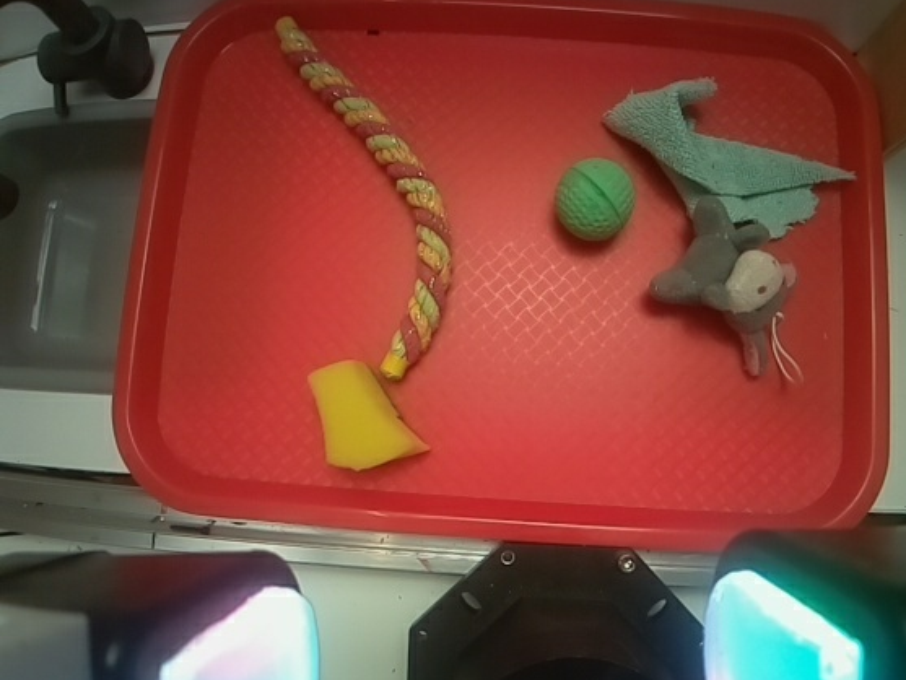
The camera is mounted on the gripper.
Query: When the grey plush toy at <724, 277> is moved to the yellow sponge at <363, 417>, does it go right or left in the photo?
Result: Left
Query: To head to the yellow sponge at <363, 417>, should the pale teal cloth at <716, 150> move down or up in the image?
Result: Down
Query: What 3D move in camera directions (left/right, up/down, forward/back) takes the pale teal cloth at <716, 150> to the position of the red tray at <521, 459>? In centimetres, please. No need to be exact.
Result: 10 cm left, then 16 cm down, then 0 cm forward
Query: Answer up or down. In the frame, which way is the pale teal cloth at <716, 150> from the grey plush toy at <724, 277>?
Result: Up
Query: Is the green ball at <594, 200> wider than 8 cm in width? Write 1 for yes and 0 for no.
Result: 0
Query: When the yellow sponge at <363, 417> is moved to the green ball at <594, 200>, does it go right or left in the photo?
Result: Right
